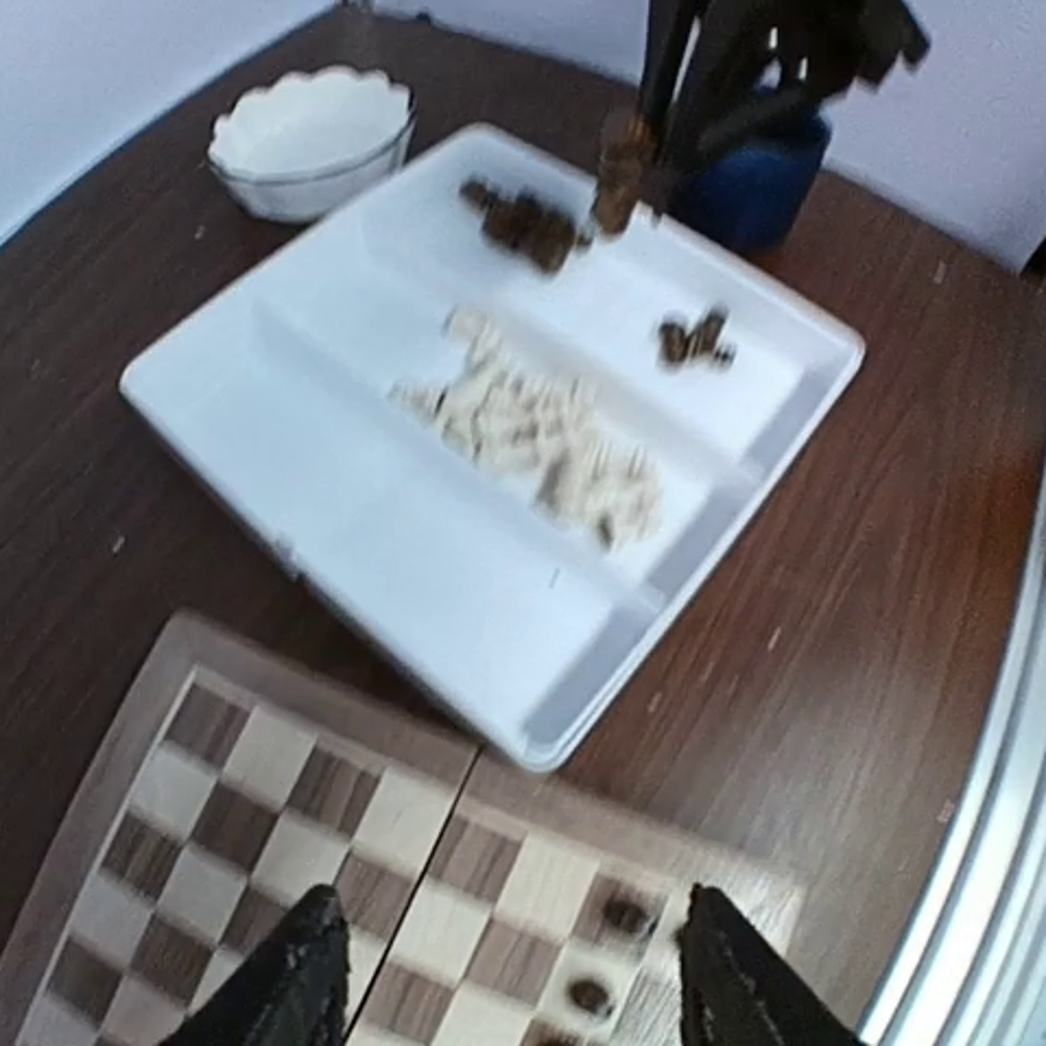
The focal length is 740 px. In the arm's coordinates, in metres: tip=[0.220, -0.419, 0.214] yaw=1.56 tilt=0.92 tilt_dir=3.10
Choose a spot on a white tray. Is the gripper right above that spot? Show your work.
White tray: at (525, 625)
Where the gripper would land: (497, 911)
Offset right in the picture ≈ 0.011 m
Offset up in the picture ≈ 0.120 m
Picture right, in the arm's axes = (cos(yaw), sin(yaw)) = (cos(1.56), sin(1.56)) = (0.011, 1.000)
Picture up, in the arm's axes = (-sin(yaw), cos(yaw)) = (-1.000, 0.011)
Move = offset right × picture right + offset up × picture up = 0.011 × (0.011, 1.000) + 0.120 × (-1.000, 0.011) = (-0.120, 0.012) m
Target = tip + move = (0.220, -0.419) + (-0.120, 0.012) = (0.100, -0.407) m
Length of the move = √((-0.120)² + 0.012²) = 0.121 m
Lined up (within 0.02 m)? 0.121 ≥ 0.02, so no
